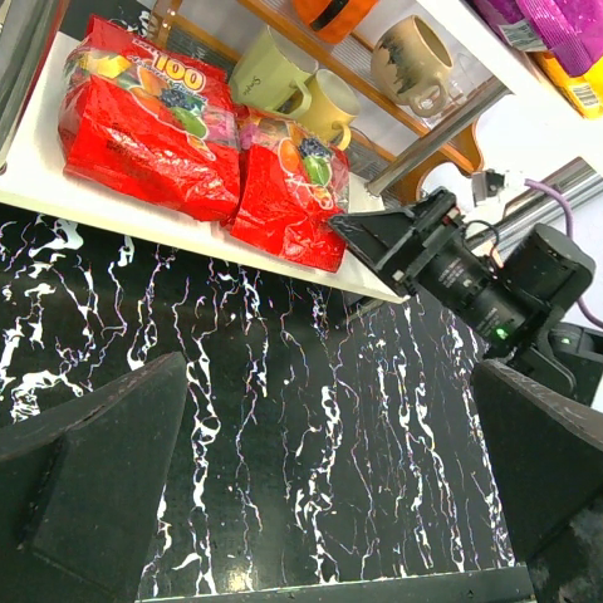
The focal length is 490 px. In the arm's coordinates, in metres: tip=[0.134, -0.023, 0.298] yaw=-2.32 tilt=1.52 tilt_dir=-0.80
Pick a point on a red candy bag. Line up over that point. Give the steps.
Red candy bag: at (146, 119)
Going straight down, the gripper lands at: (51, 527)
Gap right in the image ≈ -0.056 m, after correcting for the viewing angle (in raw pixels, the point is right of the landing spot)
Gap up in the image ≈ 0.270 m
Image right, in the arm's axes = (cos(yaw), sin(yaw)) = (cos(-2.32), sin(-2.32)) = (-0.681, -0.732)
Image up, in the arm's axes = (-sin(yaw), cos(yaw)) = (0.732, -0.681)
Move = gap right × image right + gap up × image up = -0.056 × (-0.681, -0.732) + 0.270 × (0.732, -0.681) = (0.236, -0.143) m
Goal = tip + move = (0.134, -0.023) + (0.236, -0.143) = (0.370, -0.166) m
Distance to move = √(0.236² + (-0.143)²) = 0.276 m
Lined up before the move (within 0.02 m)? 0.276 ≥ 0.02, so no
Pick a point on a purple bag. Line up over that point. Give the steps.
Purple bag: at (577, 30)
Going straight down, the gripper lands at: (51, 527)
Gap right in the image ≈ 0.125 m
Gap up in the image ≈ 0.255 m
Image right, in the arm's axes = (cos(yaw), sin(yaw)) = (cos(-2.32), sin(-2.32)) = (-0.681, -0.732)
Image up, in the arm's axes = (-sin(yaw), cos(yaw)) = (0.732, -0.681)
Move = gap right × image right + gap up × image up = 0.125 × (-0.681, -0.732) + 0.255 × (0.732, -0.681) = (0.102, -0.265) m
Goal = tip + move = (0.134, -0.023) + (0.102, -0.265) = (0.236, -0.288) m
Distance to move = √(0.102² + (-0.265)²) = 0.284 m
Lined up before the move (within 0.02 m)? 0.284 ≥ 0.02, so no
